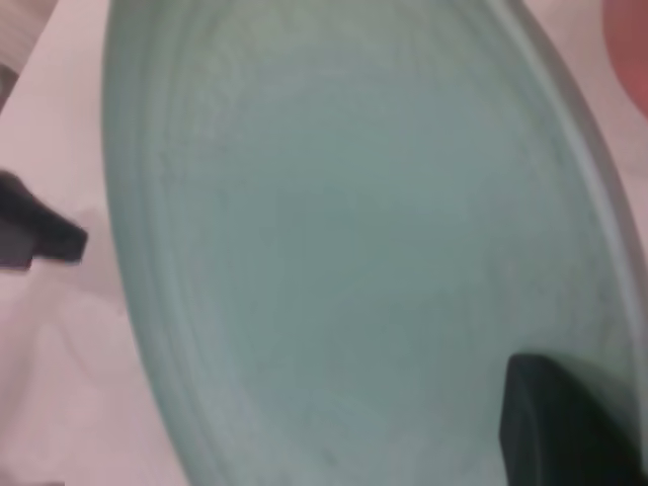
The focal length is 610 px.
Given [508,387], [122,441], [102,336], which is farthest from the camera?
[102,336]

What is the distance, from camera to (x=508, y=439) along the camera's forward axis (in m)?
0.12

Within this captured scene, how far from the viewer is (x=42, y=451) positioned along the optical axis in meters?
0.52

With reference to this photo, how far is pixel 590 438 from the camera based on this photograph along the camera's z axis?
0.308ft

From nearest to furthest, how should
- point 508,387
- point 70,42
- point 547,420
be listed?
point 547,420 < point 508,387 < point 70,42

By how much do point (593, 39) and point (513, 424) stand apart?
0.33 metres

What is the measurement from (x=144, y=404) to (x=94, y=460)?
6.1cm

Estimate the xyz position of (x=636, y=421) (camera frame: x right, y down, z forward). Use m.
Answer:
(0.054, 0.030, 0.106)

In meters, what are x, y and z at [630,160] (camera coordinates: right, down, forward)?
(0.166, -0.047, 0.332)

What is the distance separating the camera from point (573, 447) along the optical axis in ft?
0.30

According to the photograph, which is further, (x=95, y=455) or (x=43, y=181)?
(x=43, y=181)

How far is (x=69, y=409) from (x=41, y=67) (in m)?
0.48

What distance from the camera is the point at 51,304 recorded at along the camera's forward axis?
0.60 metres

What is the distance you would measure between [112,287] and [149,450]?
16.2 cm

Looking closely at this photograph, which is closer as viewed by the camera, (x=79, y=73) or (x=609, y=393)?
(x=609, y=393)

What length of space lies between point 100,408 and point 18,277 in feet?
0.75

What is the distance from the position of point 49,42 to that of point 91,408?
0.52m

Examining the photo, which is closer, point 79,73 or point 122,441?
point 122,441

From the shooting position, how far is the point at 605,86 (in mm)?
356

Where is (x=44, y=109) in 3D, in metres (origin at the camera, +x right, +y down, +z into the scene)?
(-0.326, -0.164, 0.739)

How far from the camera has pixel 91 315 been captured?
0.56 metres

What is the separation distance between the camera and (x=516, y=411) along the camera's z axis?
11.4 cm

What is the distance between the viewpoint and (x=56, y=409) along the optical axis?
53.4 cm
